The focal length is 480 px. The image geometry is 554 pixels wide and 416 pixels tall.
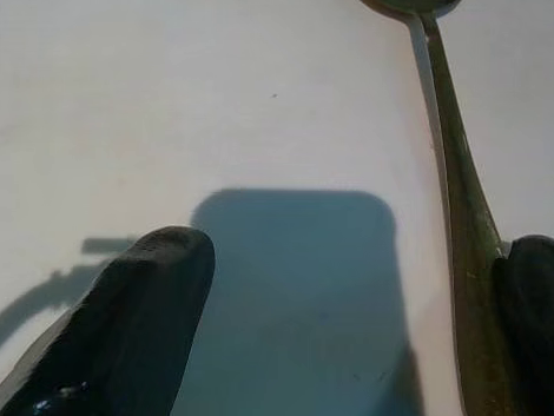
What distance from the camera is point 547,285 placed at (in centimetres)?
7.8

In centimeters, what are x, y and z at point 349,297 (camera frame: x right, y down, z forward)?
(1.6, 2.0, 10.5)

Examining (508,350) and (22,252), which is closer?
(508,350)

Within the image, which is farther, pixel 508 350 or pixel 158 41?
pixel 158 41

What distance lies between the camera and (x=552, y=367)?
0.073 m

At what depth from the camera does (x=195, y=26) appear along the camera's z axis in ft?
0.524

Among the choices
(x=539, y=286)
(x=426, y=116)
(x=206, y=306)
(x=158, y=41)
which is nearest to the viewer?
(x=539, y=286)

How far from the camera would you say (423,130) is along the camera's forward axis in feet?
0.415

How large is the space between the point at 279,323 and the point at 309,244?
0.066 feet

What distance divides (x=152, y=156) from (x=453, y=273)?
8.3 cm

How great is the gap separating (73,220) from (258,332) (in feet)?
0.183

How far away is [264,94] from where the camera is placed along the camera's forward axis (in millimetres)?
141

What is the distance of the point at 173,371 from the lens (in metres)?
0.081

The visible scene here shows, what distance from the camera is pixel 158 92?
0.476 ft

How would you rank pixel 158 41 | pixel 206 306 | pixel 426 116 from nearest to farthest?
pixel 206 306 → pixel 426 116 → pixel 158 41

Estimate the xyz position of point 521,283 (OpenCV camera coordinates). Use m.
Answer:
(0.045, 0.014, 0.084)

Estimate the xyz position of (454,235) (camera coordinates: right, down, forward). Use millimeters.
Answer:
(41, 6, 108)

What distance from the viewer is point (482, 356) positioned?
9.0 centimetres

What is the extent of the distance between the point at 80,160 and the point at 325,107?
0.068 meters

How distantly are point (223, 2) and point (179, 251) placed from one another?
10.7cm

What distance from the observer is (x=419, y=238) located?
0.110 m

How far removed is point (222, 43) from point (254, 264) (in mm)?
79

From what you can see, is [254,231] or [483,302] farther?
[254,231]
